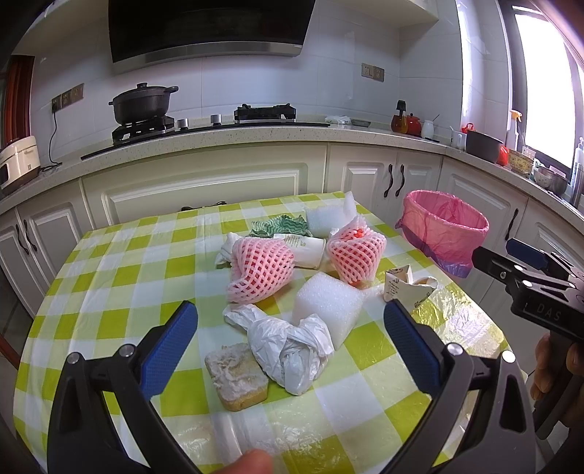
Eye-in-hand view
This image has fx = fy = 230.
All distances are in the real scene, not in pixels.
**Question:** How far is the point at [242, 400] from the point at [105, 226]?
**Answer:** 0.639 m

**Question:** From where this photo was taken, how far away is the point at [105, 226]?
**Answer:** 0.503 m

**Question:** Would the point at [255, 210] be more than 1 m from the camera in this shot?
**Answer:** no

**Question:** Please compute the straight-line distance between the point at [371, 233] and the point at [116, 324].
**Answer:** 0.412 m

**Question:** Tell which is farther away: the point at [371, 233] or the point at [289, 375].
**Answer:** the point at [371, 233]

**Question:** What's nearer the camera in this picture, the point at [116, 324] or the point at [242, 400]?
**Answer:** the point at [242, 400]

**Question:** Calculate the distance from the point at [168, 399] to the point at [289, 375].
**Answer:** 0.139 m

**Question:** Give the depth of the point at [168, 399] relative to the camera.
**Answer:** 0.169 m

